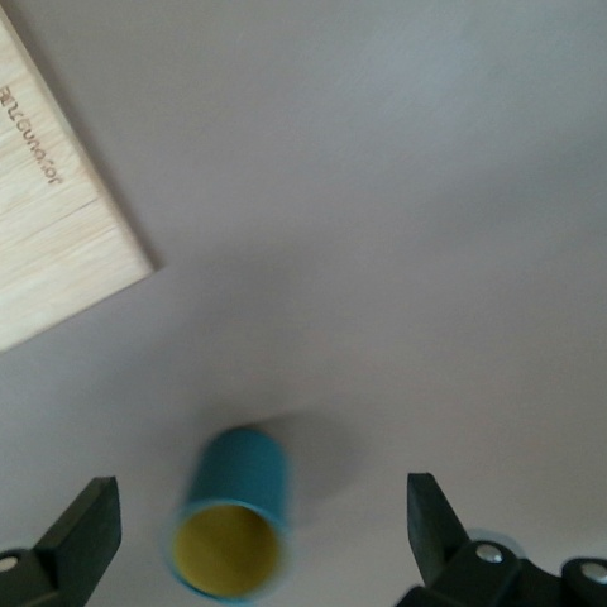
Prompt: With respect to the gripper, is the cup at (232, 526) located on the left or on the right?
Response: left

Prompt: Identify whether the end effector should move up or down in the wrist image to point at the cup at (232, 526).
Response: down

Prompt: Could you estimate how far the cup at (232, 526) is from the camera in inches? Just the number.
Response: 14.8

